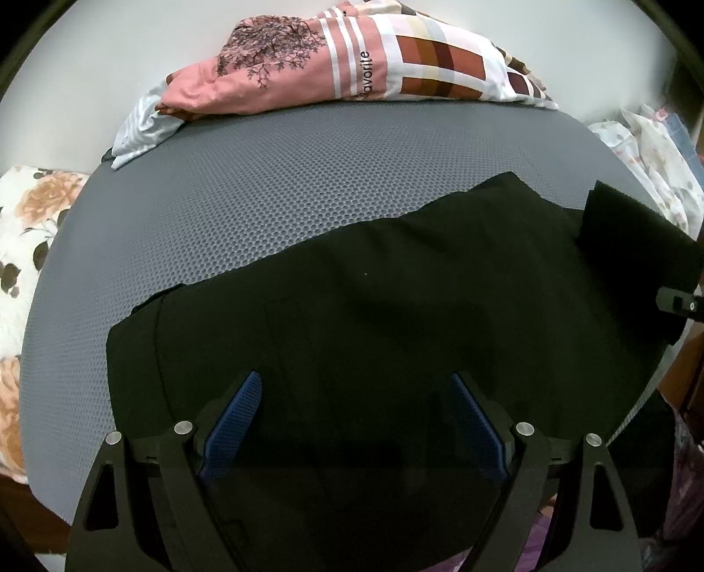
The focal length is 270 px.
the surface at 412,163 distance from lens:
0.25 m
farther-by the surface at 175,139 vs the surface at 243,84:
0.04 m
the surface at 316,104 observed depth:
0.33 m
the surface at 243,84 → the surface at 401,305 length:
0.37 m
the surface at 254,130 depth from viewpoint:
0.30 m
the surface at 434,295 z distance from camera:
0.14 m
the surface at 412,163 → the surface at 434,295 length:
0.17 m
